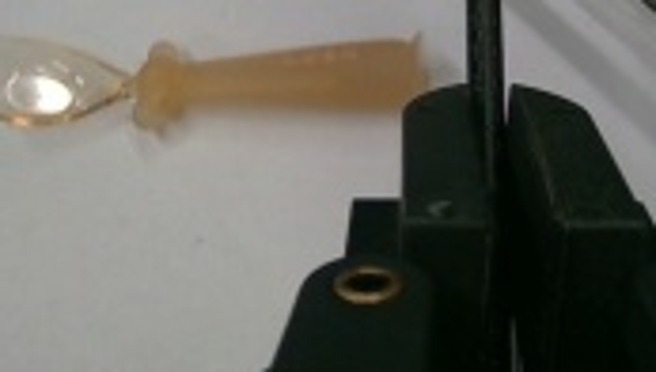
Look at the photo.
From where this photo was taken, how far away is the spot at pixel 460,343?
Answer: Approximately 7.7 centimeters.
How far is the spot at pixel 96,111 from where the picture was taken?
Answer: Depth: 23.8 centimeters.
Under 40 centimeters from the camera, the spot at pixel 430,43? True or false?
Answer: true
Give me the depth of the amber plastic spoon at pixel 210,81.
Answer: I'd estimate 22.2 centimeters.
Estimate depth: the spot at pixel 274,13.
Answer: Looks like 24.3 centimeters.
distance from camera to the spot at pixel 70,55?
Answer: About 25.0 centimeters.
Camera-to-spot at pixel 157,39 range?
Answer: Somewhere near 24.7 centimeters.
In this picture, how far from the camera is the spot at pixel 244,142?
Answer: Looks like 22.4 centimeters.
